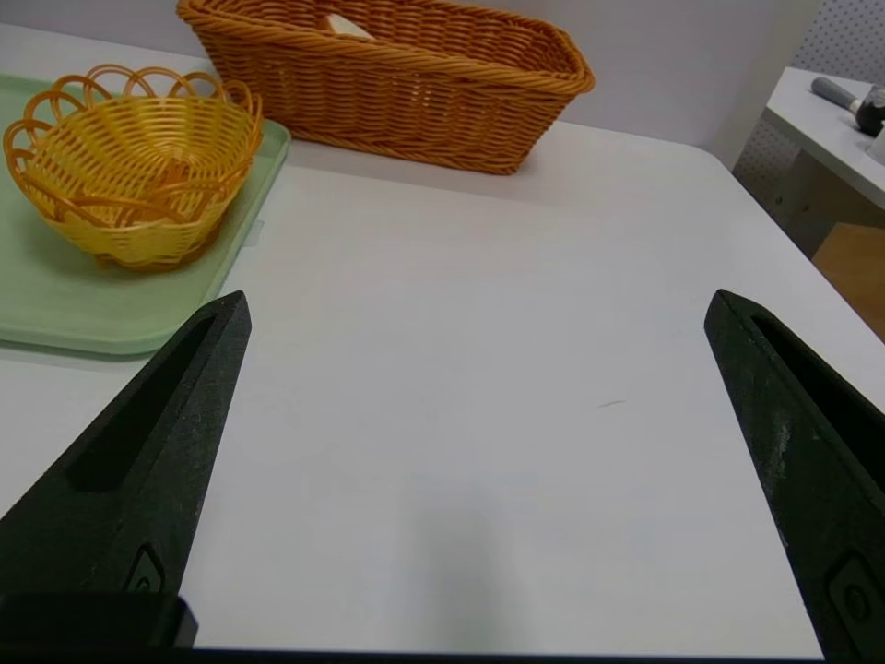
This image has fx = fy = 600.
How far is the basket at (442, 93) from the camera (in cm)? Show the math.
Physical size ≈ 25.1 cm
Edges: (200, 40), (566, 104)
Apparent size = sqrt((566 - 200)^2 + (104 - 40)^2) = 372 px
Depth = focal length * physical size / apparent size = 600 * 25.1 / 372 = 40.5 cm
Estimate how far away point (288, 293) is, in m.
0.309
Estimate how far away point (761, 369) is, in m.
0.097
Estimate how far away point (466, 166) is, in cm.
46.2
